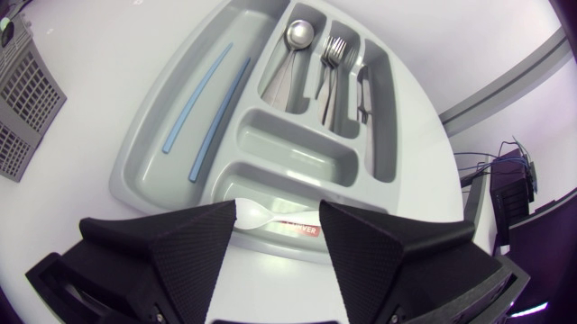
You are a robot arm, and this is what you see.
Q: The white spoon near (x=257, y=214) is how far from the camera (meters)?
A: 0.185 m
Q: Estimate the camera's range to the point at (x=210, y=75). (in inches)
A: 9.0 in
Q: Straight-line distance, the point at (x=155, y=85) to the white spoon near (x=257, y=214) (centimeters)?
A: 15.4 cm
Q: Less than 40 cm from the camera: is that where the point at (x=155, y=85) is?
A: yep
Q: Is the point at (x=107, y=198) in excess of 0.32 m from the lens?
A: nope
